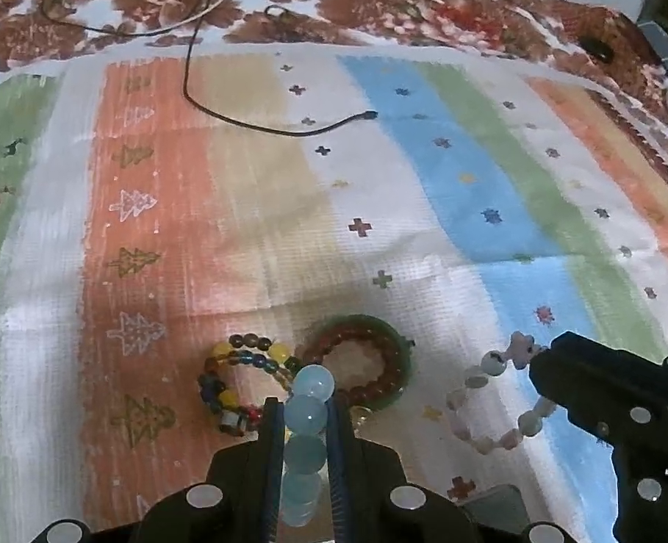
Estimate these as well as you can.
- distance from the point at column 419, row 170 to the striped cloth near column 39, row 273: 366 millimetres.
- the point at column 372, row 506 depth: 75 millimetres.
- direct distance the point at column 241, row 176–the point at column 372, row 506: 366 millimetres.
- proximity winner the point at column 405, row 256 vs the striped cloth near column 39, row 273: The striped cloth near column 39, row 273.
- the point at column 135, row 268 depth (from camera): 320 millimetres.
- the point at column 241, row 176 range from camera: 404 millimetres.
